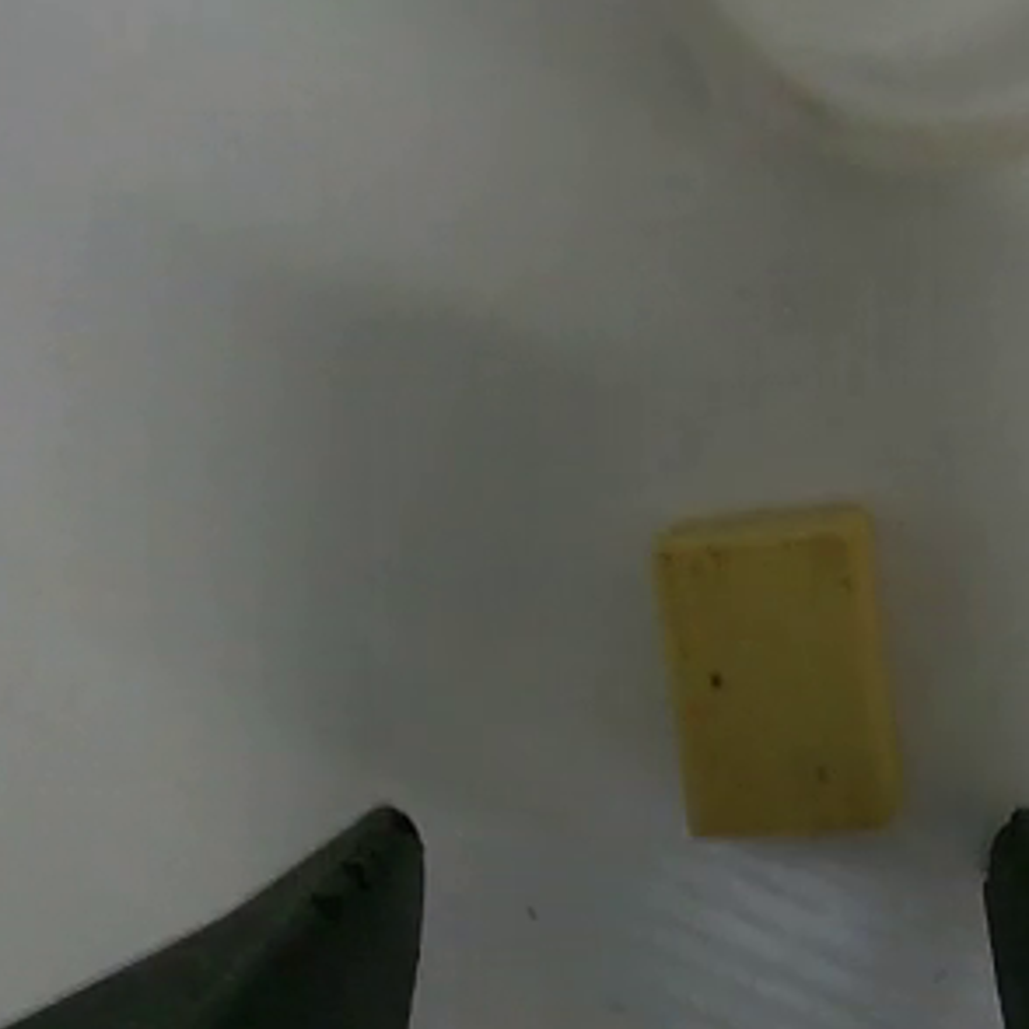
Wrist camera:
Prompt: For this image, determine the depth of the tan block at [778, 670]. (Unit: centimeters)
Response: 13.6

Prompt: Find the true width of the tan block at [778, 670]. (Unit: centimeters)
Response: 2.2

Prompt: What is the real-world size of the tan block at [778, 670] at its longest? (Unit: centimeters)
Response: 3.3

